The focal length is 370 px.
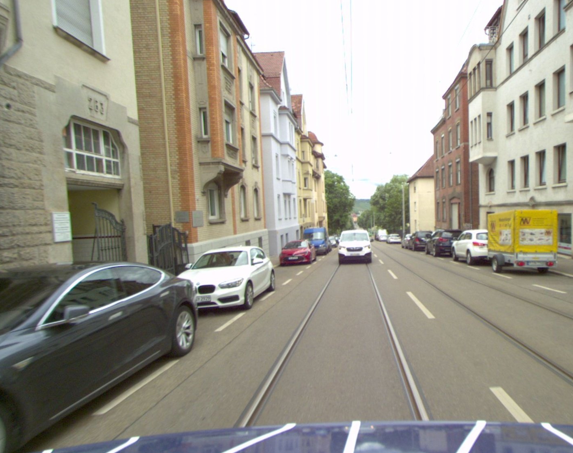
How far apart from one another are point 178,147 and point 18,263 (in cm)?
768

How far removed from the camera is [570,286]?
936 centimetres

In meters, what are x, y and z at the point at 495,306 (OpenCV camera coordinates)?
(4.52, 1.72, 7.25)

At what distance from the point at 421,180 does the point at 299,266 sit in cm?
3457

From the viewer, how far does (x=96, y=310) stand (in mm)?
4423

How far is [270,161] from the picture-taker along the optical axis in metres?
28.6

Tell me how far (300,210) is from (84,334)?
37.2 m

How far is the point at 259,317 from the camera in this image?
8.12 metres

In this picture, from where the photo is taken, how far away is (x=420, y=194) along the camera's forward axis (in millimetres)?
49596

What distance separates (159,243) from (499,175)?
19.2 m

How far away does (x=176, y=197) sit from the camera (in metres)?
14.5

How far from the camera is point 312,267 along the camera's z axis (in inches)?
786

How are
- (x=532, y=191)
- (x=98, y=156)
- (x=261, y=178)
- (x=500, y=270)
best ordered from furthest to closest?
(x=261, y=178) → (x=532, y=191) → (x=500, y=270) → (x=98, y=156)

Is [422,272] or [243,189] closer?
[422,272]

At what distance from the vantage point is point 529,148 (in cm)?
1685

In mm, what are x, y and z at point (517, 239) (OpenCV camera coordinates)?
(7396, 415, 10646)

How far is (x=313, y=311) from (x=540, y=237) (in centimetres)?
792

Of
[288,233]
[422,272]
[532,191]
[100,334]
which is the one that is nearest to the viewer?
[100,334]

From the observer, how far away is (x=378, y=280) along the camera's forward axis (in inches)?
504

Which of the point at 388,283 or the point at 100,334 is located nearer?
the point at 100,334

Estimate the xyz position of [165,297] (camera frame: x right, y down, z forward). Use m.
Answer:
(-1.58, 0.97, 5.41)

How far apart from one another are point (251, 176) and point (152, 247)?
11004 millimetres

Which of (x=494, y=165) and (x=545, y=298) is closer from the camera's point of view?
(x=545, y=298)
